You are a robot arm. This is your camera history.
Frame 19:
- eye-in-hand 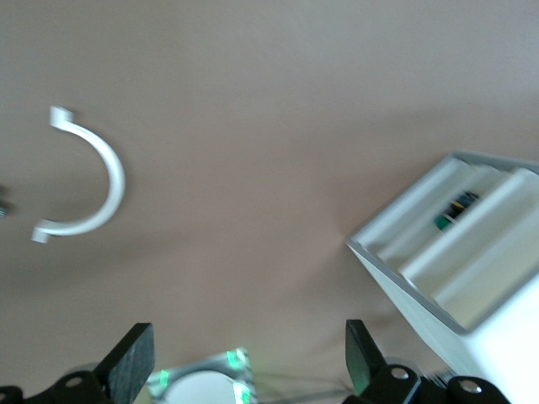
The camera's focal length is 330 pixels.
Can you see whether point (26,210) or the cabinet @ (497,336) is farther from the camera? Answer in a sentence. As for point (26,210) and the cabinet @ (497,336), the farther away is point (26,210).
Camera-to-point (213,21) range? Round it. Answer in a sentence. The image puts point (213,21) at a depth of 0.45 meters.
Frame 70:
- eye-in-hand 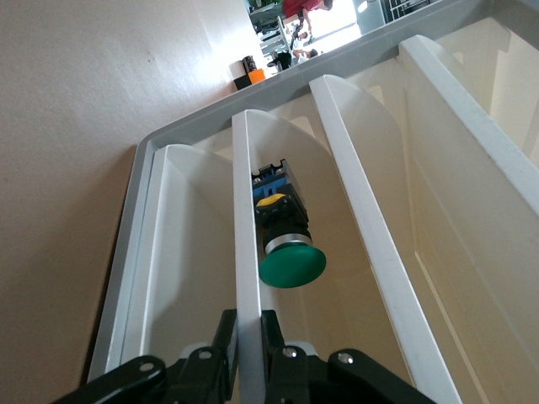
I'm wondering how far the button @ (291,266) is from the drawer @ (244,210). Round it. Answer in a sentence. Measured point to point, the drawer @ (244,210) and the button @ (291,266) are 0.04 meters apart.
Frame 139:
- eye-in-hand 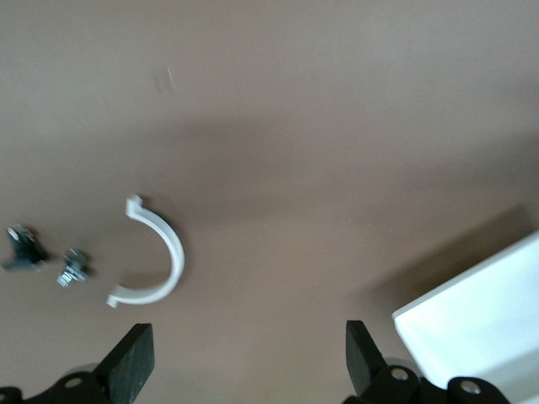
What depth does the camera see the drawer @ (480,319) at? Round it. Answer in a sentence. The range from the camera to the drawer @ (480,319) is 0.50 meters.
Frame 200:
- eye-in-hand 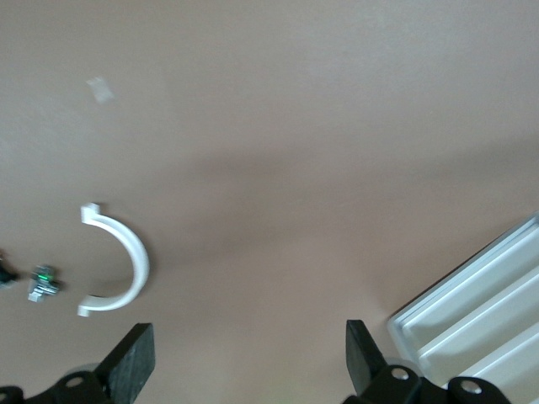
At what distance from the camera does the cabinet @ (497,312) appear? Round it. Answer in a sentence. Seen from the camera, the cabinet @ (497,312) lies at a depth of 0.43 meters.
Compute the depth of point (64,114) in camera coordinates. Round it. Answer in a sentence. From the lens, point (64,114) is about 0.45 meters away.
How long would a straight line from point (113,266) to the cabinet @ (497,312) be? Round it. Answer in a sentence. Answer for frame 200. distance from point (113,266) to the cabinet @ (497,312) is roughly 0.57 meters
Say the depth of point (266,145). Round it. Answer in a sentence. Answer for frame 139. The camera sees point (266,145) at a depth of 0.44 meters.
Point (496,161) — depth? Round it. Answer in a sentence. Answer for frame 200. From where the picture was taken, point (496,161) is about 0.46 meters away.
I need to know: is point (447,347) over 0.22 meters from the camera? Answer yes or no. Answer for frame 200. Yes
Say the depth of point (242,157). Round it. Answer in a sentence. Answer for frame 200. The depth of point (242,157) is 0.47 meters.
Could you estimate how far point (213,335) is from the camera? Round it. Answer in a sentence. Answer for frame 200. From where the picture was taken, point (213,335) is about 0.56 meters away.
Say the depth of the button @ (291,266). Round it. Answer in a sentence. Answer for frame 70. Looking through the camera, the button @ (291,266) is about 0.17 meters away.
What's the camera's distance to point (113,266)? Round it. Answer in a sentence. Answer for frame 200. Point (113,266) has a depth from the camera of 0.53 meters.
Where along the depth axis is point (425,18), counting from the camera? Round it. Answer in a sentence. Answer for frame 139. Measured from the camera, point (425,18) is 0.38 meters away.
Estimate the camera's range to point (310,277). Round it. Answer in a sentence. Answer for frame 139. The z-distance from the camera to point (310,277) is 0.51 meters.
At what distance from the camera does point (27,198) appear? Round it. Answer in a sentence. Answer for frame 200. From where the picture was taken, point (27,198) is about 0.49 meters away.
